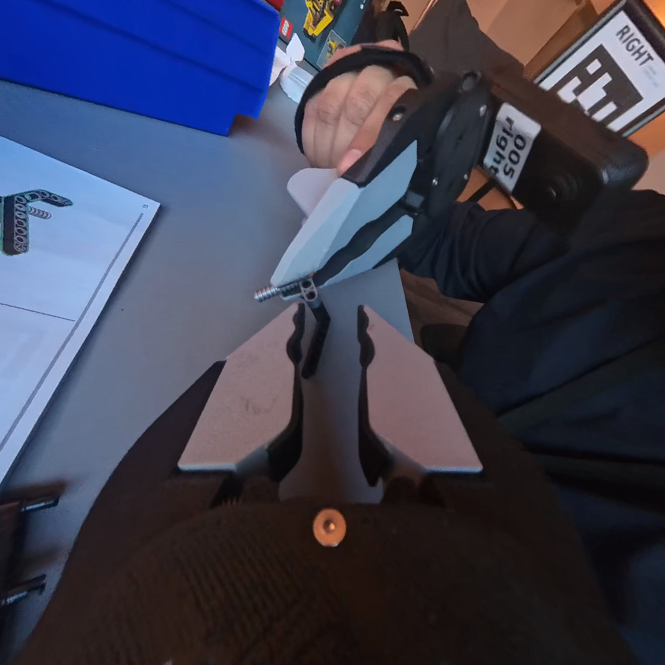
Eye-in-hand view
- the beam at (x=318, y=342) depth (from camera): 7.9in
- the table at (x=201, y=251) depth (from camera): 7.5in
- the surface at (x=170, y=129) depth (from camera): 9.0in
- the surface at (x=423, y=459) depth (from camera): 2.6in
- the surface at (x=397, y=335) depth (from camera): 4.2in
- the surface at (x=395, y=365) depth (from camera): 3.6in
